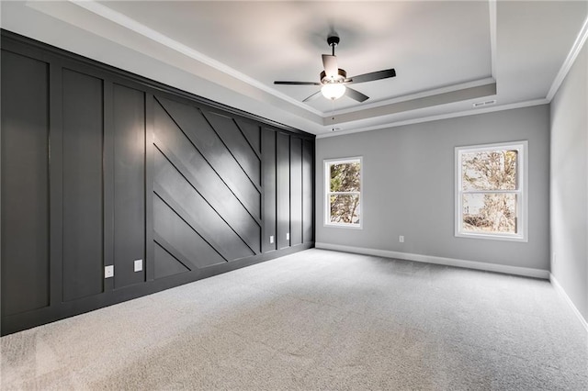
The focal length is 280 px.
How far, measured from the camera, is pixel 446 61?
3547 millimetres

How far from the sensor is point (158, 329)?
8.55 feet

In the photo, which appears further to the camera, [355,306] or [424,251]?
[424,251]

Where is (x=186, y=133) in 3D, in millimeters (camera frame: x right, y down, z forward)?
(-1495, -866, 3977)

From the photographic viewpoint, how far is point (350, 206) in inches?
246

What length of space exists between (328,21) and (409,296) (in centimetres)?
316

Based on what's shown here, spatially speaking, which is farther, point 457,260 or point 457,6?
point 457,260

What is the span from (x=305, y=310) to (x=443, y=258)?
10.4ft

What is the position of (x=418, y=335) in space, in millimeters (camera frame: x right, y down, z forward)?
(1087, 1224, 2486)

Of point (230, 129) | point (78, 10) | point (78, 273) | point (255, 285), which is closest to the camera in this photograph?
point (78, 10)

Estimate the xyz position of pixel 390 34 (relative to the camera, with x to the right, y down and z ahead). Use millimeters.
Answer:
(993, -1667, 2943)

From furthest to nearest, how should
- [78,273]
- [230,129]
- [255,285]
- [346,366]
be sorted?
[230,129], [255,285], [78,273], [346,366]

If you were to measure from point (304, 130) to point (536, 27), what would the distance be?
4.21 meters

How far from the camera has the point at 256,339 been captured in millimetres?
2426

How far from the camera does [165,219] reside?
3.70 m

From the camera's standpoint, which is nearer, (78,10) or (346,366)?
(346,366)

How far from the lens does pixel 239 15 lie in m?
2.63

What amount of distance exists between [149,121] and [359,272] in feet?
12.1

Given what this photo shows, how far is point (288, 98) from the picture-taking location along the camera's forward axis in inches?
188

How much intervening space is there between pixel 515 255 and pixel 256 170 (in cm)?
438

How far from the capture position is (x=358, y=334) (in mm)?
2508

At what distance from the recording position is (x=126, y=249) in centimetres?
329

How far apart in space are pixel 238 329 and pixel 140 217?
1845mm
